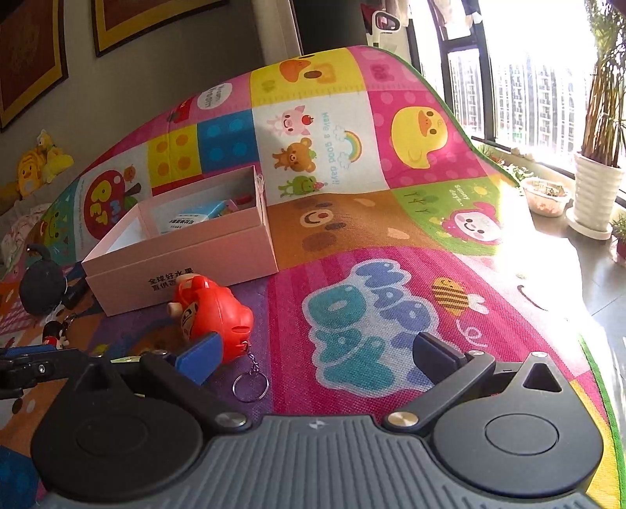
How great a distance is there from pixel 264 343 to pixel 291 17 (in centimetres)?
76.3

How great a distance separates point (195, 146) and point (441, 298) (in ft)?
1.45

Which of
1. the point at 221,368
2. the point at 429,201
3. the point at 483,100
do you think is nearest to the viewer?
the point at 221,368

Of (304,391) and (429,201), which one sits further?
(429,201)

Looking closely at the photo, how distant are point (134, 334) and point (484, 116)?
2.90 m

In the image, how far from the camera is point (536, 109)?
1.56 metres

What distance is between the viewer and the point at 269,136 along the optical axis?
17.52 inches

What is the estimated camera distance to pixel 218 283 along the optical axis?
265 mm

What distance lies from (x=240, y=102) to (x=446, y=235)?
39.7 centimetres

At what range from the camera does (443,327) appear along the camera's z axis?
0.18m

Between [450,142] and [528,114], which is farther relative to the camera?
[528,114]

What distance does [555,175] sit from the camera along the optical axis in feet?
4.58

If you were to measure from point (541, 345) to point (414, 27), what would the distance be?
369.3cm

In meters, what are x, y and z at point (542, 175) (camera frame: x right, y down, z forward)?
(1.526, -0.601, 1.471)

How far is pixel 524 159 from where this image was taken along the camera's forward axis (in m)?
1.66

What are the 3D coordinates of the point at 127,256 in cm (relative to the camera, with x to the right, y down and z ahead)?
(-17.7, -0.7, 23.2)

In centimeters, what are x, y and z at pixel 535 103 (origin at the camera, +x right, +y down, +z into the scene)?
(172.6, -126.3, 154.3)

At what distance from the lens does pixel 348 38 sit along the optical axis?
78.8 cm

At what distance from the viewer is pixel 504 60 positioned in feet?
5.23

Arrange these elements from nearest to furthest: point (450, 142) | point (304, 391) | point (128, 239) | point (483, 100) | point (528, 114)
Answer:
point (304, 391) < point (128, 239) < point (450, 142) < point (528, 114) < point (483, 100)

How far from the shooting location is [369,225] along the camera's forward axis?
333 mm

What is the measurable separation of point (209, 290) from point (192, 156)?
0.36 m

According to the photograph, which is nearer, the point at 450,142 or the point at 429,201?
the point at 429,201
